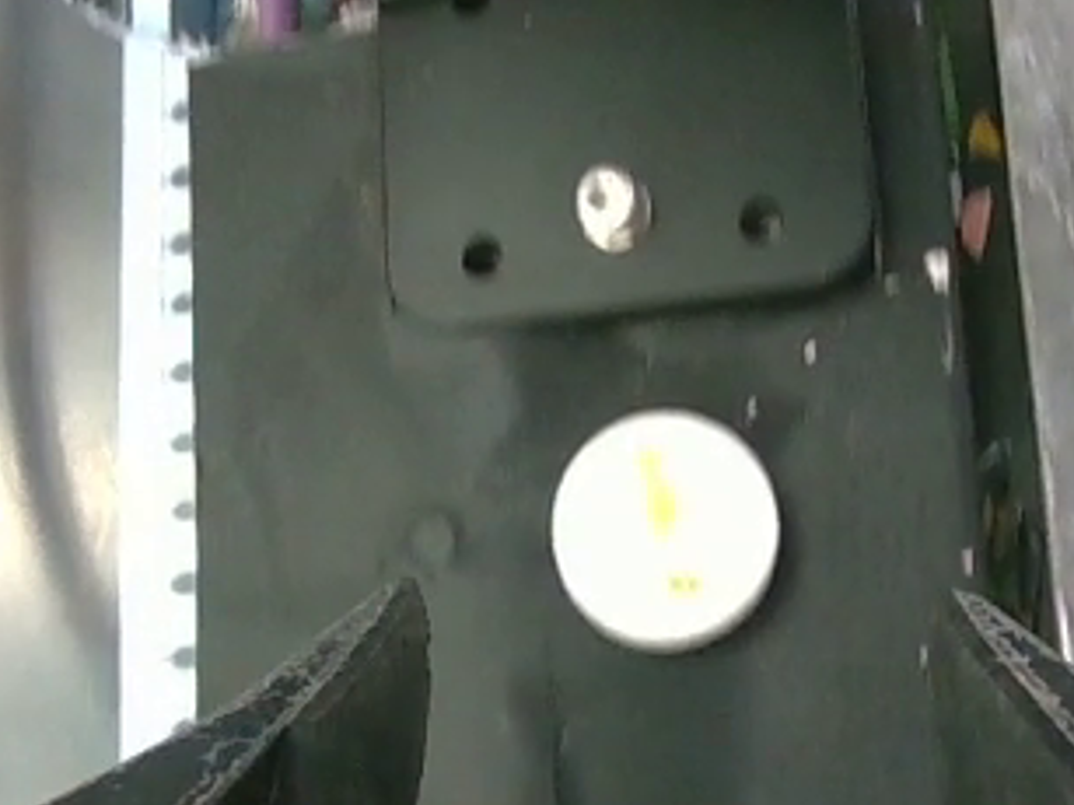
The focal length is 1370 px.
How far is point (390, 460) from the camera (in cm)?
19.8
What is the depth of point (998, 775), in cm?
11.6
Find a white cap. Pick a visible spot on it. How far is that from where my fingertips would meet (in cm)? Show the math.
Where the fingertips would meet: pixel (679, 632), depth ≈ 14.9 cm
White cap: pixel (669, 516), depth ≈ 18.6 cm
Ahead = object depth − fingertip depth = 18.6 − 14.9 = 3.7 cm
Right of the fingertips ≈ -0.2 cm
Down from the fingertips ≈ -1.0 cm
Total distance = √(ahead² + right² + down²) = √(3.7² + (-0.2)² + (-1.0)²) = 3.8 cm
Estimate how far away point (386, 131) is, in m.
0.20
